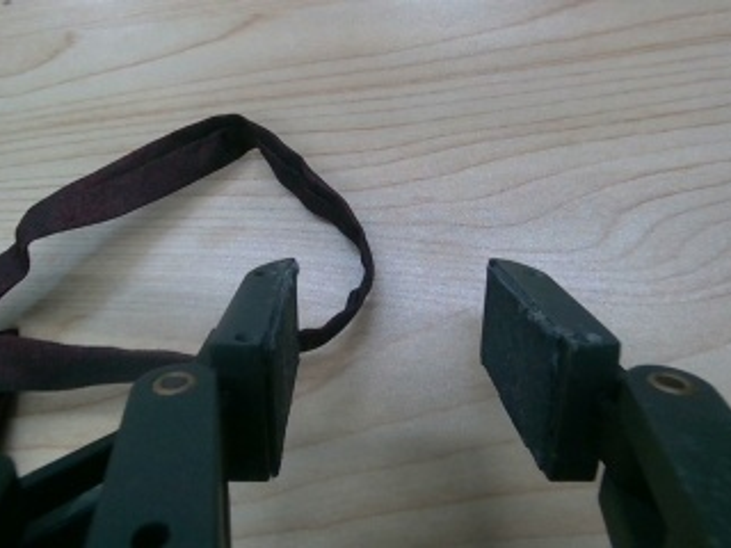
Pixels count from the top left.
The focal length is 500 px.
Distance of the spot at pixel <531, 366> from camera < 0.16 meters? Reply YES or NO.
YES
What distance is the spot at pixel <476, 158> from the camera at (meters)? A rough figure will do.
0.14 meters
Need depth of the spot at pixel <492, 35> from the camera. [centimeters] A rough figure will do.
15 centimeters
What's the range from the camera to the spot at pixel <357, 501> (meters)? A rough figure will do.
0.12 meters
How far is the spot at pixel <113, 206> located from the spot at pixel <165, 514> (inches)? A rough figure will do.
4 inches
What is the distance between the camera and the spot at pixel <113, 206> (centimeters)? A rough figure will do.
14 centimeters
